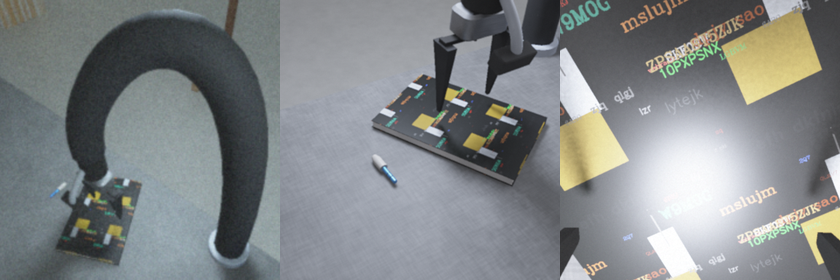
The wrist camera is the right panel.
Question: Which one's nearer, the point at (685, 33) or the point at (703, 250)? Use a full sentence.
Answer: In this photo, of the point at (685, 33) and the point at (703, 250), the one closer to the camera is the point at (685, 33).

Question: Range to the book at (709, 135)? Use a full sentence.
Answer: The image puts the book at (709, 135) at a depth of 5.0 inches.

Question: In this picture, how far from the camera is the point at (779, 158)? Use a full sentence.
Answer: The camera's distance to the point at (779, 158) comes out to 5.1 inches.

